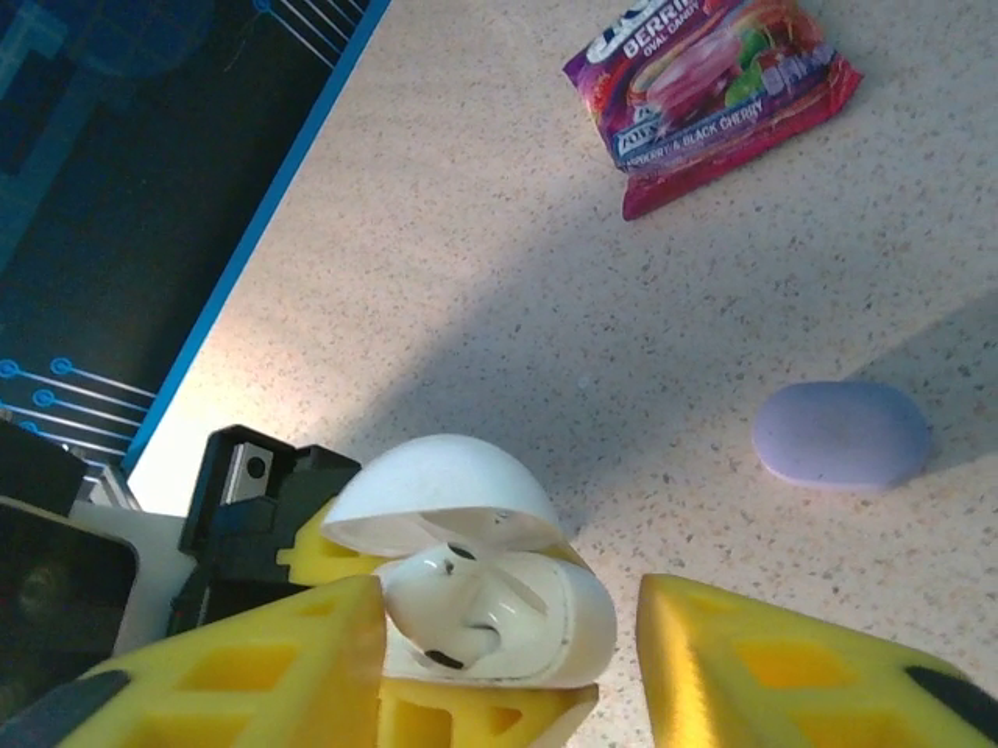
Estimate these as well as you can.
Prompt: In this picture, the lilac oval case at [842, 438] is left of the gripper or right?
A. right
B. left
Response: A

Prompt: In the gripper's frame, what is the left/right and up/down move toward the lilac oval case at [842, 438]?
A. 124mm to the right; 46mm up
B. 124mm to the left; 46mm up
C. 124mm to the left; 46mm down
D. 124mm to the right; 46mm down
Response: D

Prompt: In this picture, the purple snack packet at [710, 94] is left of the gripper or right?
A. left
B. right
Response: B

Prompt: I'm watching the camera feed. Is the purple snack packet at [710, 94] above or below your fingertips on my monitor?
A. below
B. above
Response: B

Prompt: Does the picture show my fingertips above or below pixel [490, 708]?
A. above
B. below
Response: A

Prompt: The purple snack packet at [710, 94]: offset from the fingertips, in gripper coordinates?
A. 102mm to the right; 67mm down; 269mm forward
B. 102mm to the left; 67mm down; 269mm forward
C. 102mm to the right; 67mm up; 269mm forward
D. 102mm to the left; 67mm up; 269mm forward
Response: C

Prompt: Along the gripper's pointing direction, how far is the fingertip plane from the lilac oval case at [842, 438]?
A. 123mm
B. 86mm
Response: A

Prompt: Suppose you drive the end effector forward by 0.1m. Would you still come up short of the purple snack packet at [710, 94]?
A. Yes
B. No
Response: A

